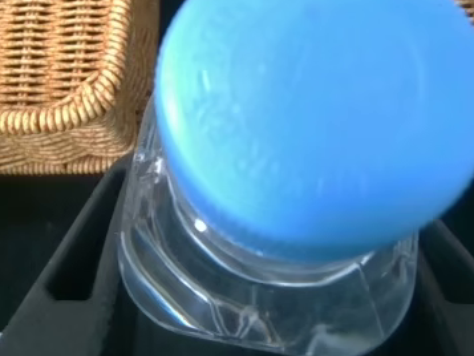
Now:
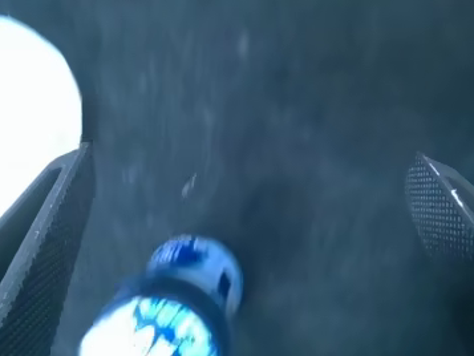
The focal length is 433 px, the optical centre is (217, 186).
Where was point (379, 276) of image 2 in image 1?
out of view
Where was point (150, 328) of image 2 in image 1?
out of view
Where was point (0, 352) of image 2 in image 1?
on the gripper
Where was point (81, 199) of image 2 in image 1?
on the gripper
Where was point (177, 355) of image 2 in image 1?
out of view
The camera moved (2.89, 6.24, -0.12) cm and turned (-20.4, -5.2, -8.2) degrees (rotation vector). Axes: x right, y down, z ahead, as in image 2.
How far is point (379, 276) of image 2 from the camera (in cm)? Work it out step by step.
Same point in image 1: out of view, so can't triangulate
Estimated depth: about 20.8 cm
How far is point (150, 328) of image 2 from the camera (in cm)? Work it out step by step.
Same point in image 1: out of view, so can't triangulate
Estimated depth: about 14.3 cm
